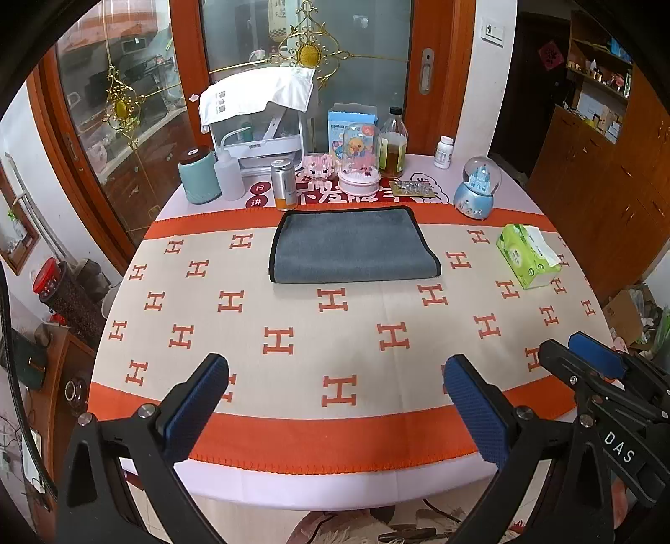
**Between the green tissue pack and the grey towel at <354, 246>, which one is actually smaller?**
green tissue pack

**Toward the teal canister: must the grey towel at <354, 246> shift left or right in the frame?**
left

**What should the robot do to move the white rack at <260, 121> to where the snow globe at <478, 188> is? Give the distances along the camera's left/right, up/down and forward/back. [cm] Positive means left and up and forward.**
(-53.1, -19.7, -4.5)

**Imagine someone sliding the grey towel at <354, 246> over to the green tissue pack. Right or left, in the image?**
right

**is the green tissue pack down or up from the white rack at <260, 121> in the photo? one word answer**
down

